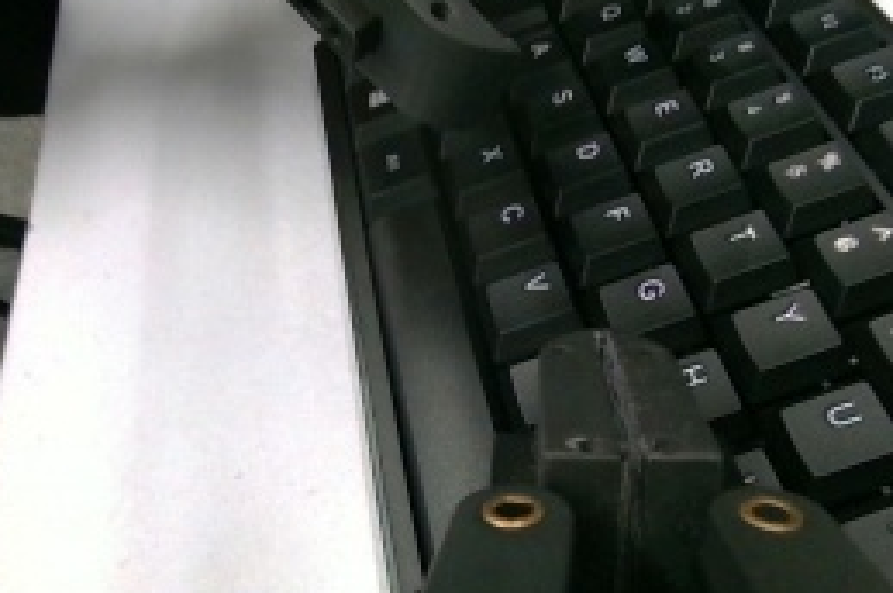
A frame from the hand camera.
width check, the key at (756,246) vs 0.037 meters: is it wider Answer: No
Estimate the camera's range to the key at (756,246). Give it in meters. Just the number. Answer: 0.133
